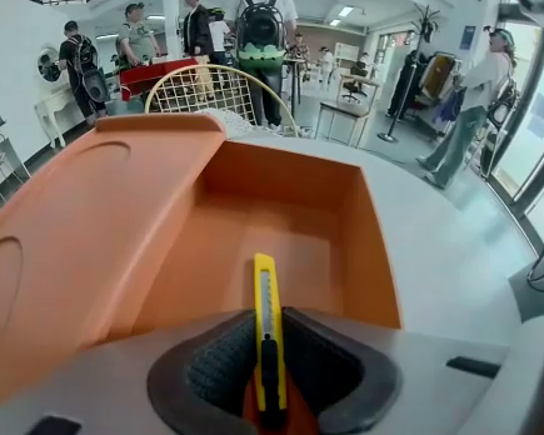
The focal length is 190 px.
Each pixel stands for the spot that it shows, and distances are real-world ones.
The distance of the point at (x=434, y=175) from the point at (x=373, y=145) is about 0.7 meters.
The camera is separated from the point at (x=350, y=95) by 4.5 meters.
The real-world distance between the point at (x=412, y=116) and the point at (x=154, y=70) is approximately 4.3 meters.
Comparing the point at (x=154, y=70) and the point at (x=365, y=71), the more distant object is the point at (x=365, y=71).
In camera coordinates, the point at (x=434, y=175) has a depth of 1.5 meters.
